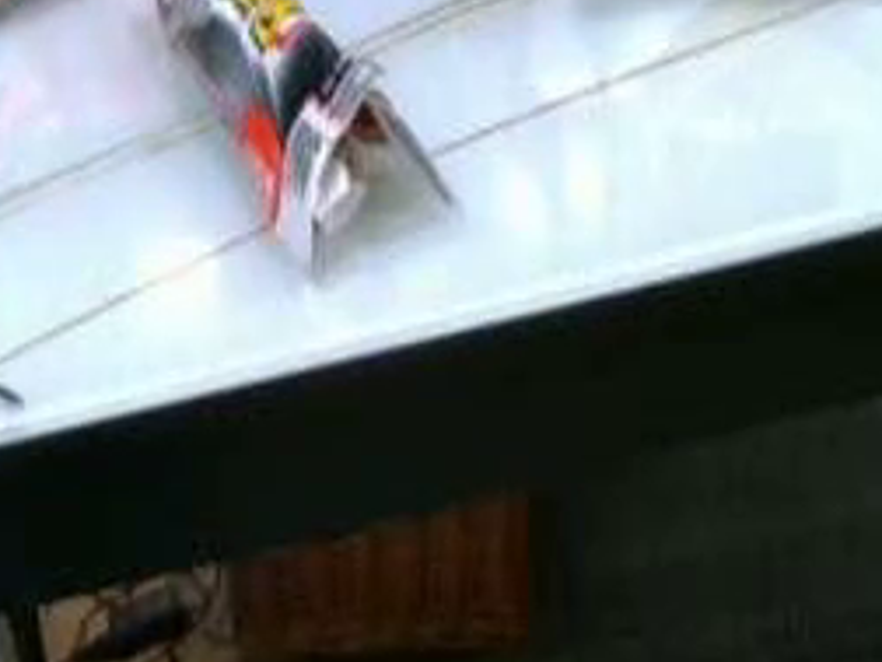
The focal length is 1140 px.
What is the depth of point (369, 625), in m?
1.110
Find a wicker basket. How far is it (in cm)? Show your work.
Location: (435, 583)
Endpoints: (234, 610), (529, 568)
Size in the image = √((529 − 234)² + (610 − 568)²) = 298 px
Real size ≈ 28.8 cm
Depth = focal length × real size ÷ size in the image = 1140 × 28.8 ÷ 298 = 110.2 cm
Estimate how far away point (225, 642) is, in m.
1.363
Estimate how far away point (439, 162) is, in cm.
29.8
